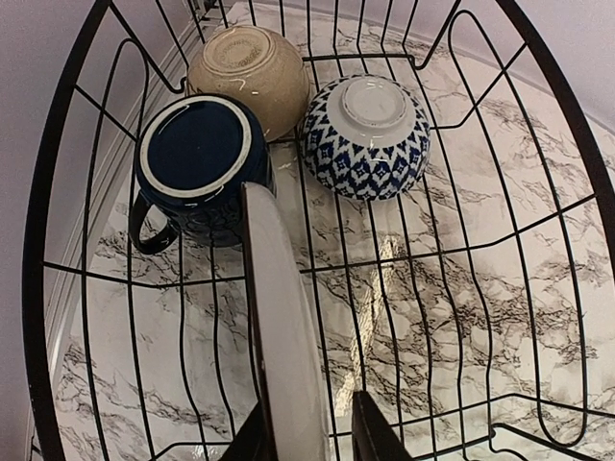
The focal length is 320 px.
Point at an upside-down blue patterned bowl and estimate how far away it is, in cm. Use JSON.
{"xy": [364, 136], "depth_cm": 22.3}
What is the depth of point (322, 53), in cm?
32.9
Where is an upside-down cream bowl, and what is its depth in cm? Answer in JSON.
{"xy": [253, 69], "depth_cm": 21.9}
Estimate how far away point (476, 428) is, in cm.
23.7
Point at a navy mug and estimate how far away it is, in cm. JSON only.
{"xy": [192, 158], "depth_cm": 17.7}
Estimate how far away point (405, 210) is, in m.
0.285
